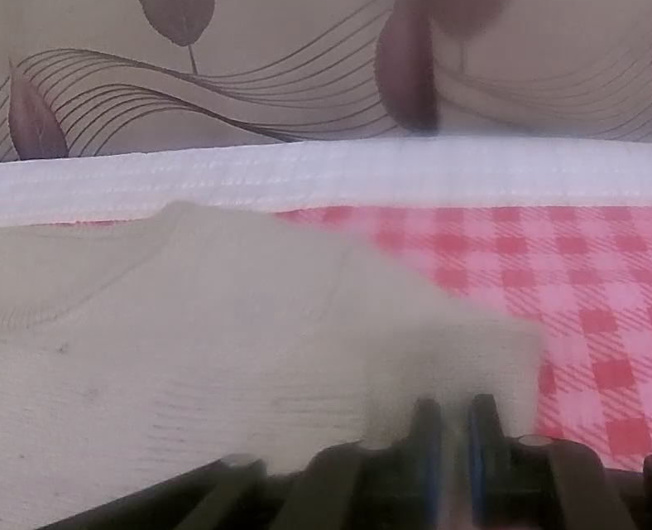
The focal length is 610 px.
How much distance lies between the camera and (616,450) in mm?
155

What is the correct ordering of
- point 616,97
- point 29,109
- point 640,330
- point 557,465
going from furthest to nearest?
point 29,109 > point 616,97 > point 640,330 > point 557,465

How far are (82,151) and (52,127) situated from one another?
31 millimetres

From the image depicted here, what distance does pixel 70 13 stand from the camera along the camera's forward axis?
14.67 inches

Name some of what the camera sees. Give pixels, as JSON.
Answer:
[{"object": "cream sweater", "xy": [88, 346]}]

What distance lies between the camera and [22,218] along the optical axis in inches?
13.24

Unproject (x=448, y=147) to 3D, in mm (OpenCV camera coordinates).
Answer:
(67, -65, 336)

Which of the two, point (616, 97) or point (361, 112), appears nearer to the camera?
point (616, 97)

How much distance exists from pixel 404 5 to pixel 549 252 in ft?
0.56

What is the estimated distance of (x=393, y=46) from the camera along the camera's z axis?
340 millimetres

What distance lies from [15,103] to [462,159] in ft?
1.09

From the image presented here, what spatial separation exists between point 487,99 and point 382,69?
0.216 ft

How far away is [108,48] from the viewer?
1.255ft

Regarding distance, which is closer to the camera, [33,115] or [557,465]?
[557,465]

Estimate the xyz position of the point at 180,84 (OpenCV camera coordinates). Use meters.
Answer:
(-0.098, -0.116, 0.387)

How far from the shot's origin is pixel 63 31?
381 millimetres

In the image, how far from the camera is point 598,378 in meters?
0.18

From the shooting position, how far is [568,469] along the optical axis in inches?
3.22
